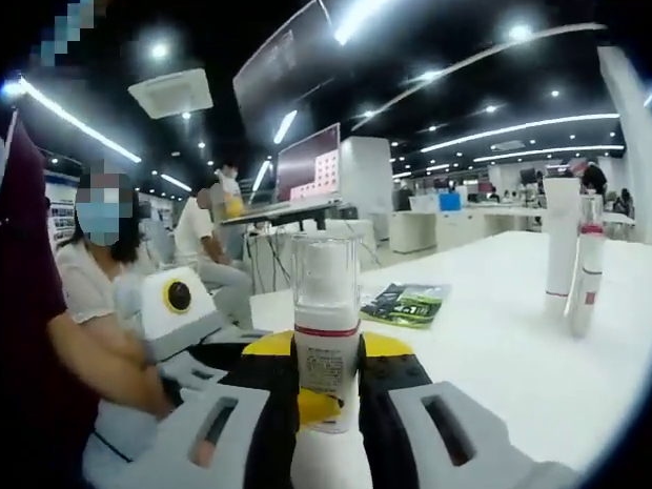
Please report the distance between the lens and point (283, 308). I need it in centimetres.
38.1
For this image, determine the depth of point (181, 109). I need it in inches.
81.4
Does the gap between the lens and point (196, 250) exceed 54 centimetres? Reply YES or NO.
YES
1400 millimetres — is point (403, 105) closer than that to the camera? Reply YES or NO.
NO
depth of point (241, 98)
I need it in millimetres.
799
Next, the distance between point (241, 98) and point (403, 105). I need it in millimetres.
3595
